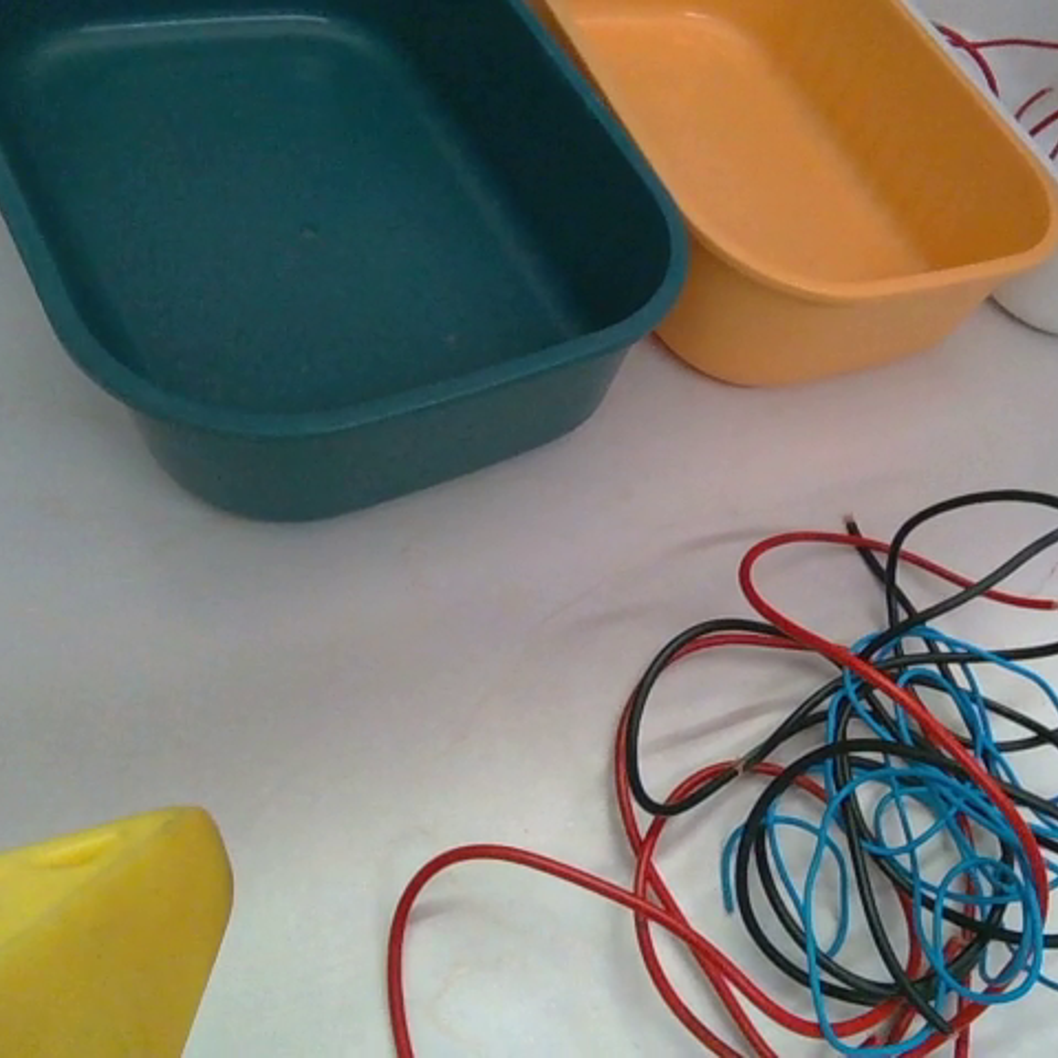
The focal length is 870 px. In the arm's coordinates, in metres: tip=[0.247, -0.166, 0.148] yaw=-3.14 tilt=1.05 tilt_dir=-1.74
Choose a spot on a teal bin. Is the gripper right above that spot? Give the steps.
Teal bin: pixel (362, 252)
Where the gripper would land: (492, 975)
Gap right in the image: about -0.067 m
Gap up in the image: about 0.218 m
Image right, in the arm's axes = (cos(yaw), sin(yaw)) = (cos(-3.14), sin(-3.14)) = (-1.000, -0.002)
Image up, in the arm's axes = (-sin(yaw), cos(yaw)) = (0.002, -1.000)
Move = gap right * image right + gap up * image up = -0.067 * (-1.000, -0.002) + 0.218 * (0.002, -1.000) = (0.067, -0.218) m
New position = tip + move = (0.247, -0.166) + (0.067, -0.218) = (0.314, -0.384) m
Length of the move = sqrt(0.067^2 + (-0.218)^2) = 0.228 m
Lined up (within 0.02 m)? 0.228 >= 0.02, so no
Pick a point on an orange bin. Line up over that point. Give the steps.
Orange bin: pixel (856, 197)
Where the gripper would land: (492, 975)
Gap right in the image: about 0.130 m
Gap up in the image: about 0.314 m
Image right, in the arm's axes = (cos(yaw), sin(yaw)) = (cos(-3.14), sin(-3.14)) = (-1.000, -0.002)
Image up, in the arm's axes = (-sin(yaw), cos(yaw)) = (0.002, -1.000)
Move = gap right * image right + gap up * image up = 0.130 * (-1.000, -0.002) + 0.314 * (0.002, -1.000) = (-0.129, -0.314) m
New position = tip + move = (0.247, -0.166) + (-0.129, -0.314) = (0.118, -0.480) m
Length of the move = sqrt((-0.129)^2 + (-0.314)^2) = 0.339 m
Lined up to begin with (within 0.02 m)? 0.339 >= 0.02, so no
